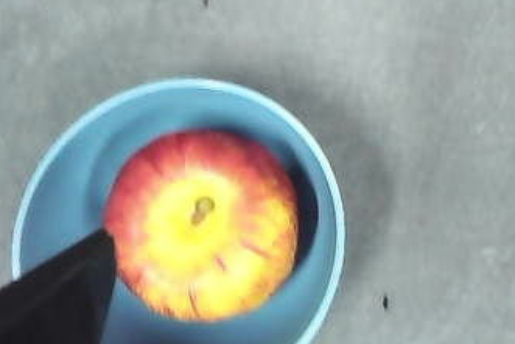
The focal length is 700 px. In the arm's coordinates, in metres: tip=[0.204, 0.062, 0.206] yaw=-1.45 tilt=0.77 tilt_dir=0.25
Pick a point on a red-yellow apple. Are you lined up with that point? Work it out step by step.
Red-yellow apple: pixel (201, 224)
Spot straight below the gripper: (371, 324)
Offset right in the picture ≈ -0.056 m
Offset up in the picture ≈ 0.028 m
Picture right, in the arm's axes = (cos(yaw), sin(yaw)) = (cos(-1.45), sin(-1.45)) = (0.121, -0.993)
Picture up, in the arm's axes = (-sin(yaw), cos(yaw)) = (0.993, 0.121)
Move = offset right × picture right + offset up × picture up = -0.056 × (0.121, -0.993) + 0.028 × (0.993, 0.121) = (0.021, 0.059) m
New position = tip + move = (0.204, 0.062) + (0.021, 0.059) = (0.225, 0.121) m
Length of the move = √(0.021² + 0.059²) = 0.063 m
Lined up (within 0.02 m)? 0.063 ≥ 0.02, so no
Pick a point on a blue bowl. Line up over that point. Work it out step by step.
Blue bowl: pixel (61, 195)
Spot straight below the gripper: (371, 324)
Offset right in the picture ≈ -0.116 m
Offset up in the picture ≈ 0.043 m
Picture right, in the arm's axes = (cos(yaw), sin(yaw)) = (cos(-1.45), sin(-1.45)) = (0.121, -0.993)
Picture up, in the arm's axes = (-sin(yaw), cos(yaw)) = (0.993, 0.121)
Move = offset right × picture right + offset up × picture up = -0.116 × (0.121, -0.993) + 0.043 × (0.993, 0.121) = (0.029, 0.120) m
New position = tip + move = (0.204, 0.062) + (0.029, 0.120) = (0.233, 0.182) m
Length of the move = √(0.029² + 0.120²) = 0.123 m
Lined up before moving (within 0.02 m)? 0.123 ≥ 0.02, so no
